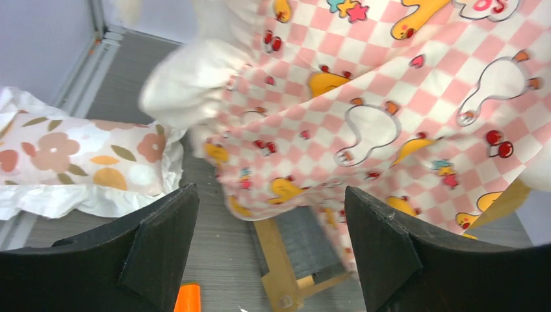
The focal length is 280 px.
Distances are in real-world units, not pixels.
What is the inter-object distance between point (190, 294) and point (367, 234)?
0.365 meters

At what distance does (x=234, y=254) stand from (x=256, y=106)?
1.012 feet

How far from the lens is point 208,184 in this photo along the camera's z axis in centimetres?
53.3

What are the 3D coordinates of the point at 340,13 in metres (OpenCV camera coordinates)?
(0.048, -0.106, 0.205)

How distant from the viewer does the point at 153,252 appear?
94 millimetres

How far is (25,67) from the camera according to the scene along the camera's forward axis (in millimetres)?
465

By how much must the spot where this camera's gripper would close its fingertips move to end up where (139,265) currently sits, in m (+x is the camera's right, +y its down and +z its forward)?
(-0.039, 0.015, -0.065)

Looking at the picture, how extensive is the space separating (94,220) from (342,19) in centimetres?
45.3

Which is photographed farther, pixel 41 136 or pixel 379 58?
pixel 41 136

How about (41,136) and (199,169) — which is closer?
(41,136)

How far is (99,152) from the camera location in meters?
0.417

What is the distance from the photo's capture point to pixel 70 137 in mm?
414

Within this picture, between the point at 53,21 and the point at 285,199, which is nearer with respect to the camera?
the point at 285,199

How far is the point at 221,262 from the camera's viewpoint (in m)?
0.465

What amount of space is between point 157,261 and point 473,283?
9.1 centimetres

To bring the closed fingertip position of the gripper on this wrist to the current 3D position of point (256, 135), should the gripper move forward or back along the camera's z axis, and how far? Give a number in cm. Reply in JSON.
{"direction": "forward", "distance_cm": 11.6}

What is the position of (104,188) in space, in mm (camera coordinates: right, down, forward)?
(-262, 47, 429)

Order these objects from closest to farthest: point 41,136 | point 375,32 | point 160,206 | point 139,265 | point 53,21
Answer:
point 139,265
point 160,206
point 375,32
point 41,136
point 53,21

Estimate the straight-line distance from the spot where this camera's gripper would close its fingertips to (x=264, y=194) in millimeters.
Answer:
133

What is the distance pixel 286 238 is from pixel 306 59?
296 mm

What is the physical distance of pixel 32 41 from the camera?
471 mm

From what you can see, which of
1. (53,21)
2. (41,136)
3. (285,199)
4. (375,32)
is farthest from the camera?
(53,21)

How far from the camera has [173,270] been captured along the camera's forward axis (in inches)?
4.41

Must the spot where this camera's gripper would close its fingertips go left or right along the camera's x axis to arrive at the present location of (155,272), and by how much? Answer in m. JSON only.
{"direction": "left", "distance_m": 0.039}

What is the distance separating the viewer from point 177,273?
0.117 meters

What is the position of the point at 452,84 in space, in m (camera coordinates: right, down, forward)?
(0.126, -0.052, 0.199)
